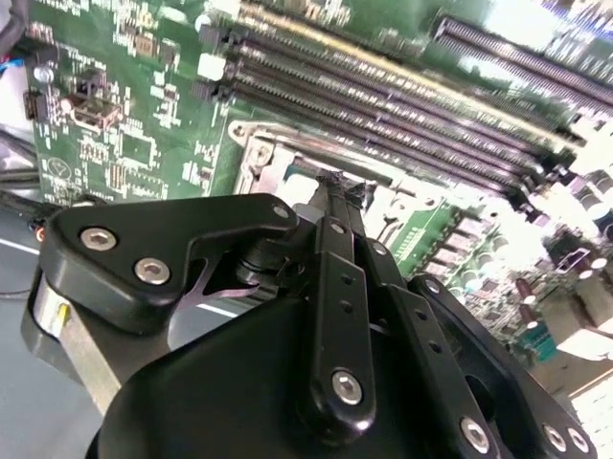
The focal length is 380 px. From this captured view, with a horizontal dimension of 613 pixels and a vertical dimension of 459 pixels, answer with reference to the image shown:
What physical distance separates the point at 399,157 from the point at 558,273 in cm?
11.1

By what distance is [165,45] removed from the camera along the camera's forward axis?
0.15 meters

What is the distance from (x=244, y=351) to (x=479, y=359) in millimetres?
64

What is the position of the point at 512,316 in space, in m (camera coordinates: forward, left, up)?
(0.222, -0.122, -0.053)

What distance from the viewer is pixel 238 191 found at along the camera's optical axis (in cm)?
18.3

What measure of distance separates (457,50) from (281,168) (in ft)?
0.27

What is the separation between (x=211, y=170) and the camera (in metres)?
0.18

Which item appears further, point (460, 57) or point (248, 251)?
point (460, 57)

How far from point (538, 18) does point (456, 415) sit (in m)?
0.13

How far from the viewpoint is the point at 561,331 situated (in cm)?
19.1

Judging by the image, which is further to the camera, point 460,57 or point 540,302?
point 540,302

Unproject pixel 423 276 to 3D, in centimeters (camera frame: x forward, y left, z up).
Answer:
(12.4, -3.9, -1.6)

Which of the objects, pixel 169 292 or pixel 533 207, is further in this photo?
pixel 533 207

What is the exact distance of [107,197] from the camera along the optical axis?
0.20 metres

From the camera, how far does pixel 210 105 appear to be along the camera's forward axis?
0.16 meters

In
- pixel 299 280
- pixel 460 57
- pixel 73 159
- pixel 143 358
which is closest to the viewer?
pixel 143 358

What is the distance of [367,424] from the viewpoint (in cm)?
5.9

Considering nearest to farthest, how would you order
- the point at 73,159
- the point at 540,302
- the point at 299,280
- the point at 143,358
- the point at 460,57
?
the point at 143,358 < the point at 299,280 < the point at 460,57 < the point at 73,159 < the point at 540,302

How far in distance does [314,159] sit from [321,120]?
0.02 metres

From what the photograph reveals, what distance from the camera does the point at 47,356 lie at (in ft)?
0.26

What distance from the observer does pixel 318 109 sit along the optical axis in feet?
0.52

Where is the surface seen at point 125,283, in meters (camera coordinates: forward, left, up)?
(0.067, 0.032, -0.010)
